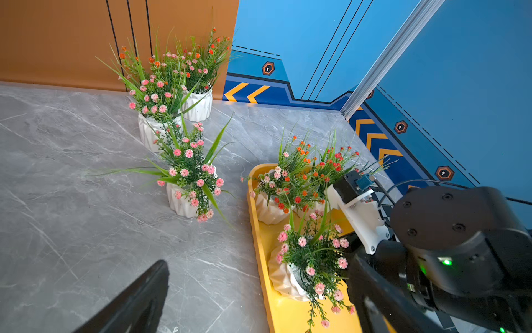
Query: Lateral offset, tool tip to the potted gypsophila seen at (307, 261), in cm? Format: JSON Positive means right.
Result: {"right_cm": 6.6}
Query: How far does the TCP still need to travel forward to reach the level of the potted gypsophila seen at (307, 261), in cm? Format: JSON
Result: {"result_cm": 11.1}
